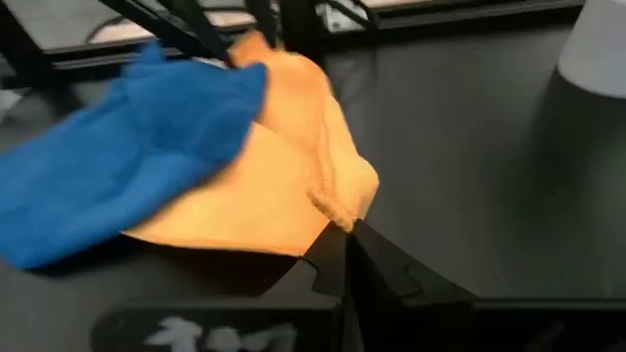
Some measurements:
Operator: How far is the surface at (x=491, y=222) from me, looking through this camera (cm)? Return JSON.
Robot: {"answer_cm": 20.4}
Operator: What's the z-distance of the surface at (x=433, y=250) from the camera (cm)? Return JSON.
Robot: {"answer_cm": 19.5}
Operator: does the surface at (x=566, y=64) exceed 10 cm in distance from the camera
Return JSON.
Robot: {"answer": true}
